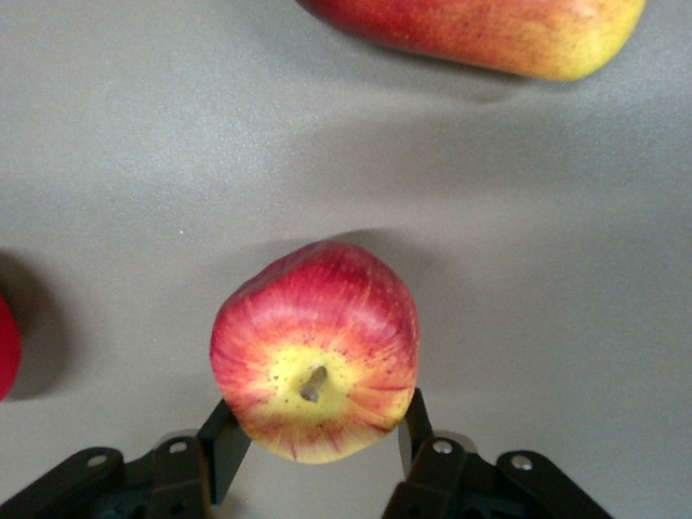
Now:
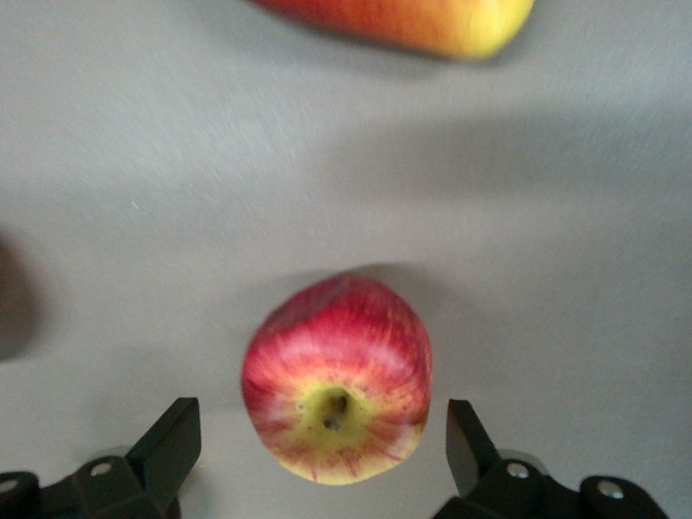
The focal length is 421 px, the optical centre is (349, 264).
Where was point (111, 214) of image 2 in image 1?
[157, 243]
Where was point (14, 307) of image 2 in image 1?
[47, 342]
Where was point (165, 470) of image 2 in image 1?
on the gripper
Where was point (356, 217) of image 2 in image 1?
[420, 244]
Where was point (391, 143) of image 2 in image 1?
[460, 168]
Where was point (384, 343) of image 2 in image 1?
moved
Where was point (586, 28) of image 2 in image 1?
[667, 49]
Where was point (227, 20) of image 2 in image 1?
[288, 39]
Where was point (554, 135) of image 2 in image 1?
[628, 159]
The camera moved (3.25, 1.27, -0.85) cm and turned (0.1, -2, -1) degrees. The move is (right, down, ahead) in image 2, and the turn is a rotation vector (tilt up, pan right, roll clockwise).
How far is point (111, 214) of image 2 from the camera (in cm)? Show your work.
Match in image 1: (157, 243)
Lens distortion: small
Without the rotation = (157, 243) rotated by (-0.1, 2, 1) degrees = (175, 241)
Parallax in x = 175 - 111 = 64 px
Pixels from centre = 175 - 349 = -174 px
Depth = (focal length · move right - pixels from centre · move ahead) / parallax = (421 · 3.25 - (-174) · (-0.85)) / 64 = (1368.25 - 147.9) / 64 = 1220.35 / 64 = 19.1 cm
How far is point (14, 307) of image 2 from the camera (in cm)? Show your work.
Match in image 1: (47, 342)
Lens distortion: small
Without the rotation = (47, 342) rotated by (-0.1, 2, 1) degrees = (67, 336)
Parallax in x = 67 - 14 = 53 px
Pixels from centre = 67 - 349 = -282 px
Depth = (focal length · move right - pixels from centre · move ahead) / parallax = (421 · 3.25 - (-282) · (-0.85)) / 53 = (1368.25 - 239.7) / 53 = 1128.55 / 53 = 21.3 cm
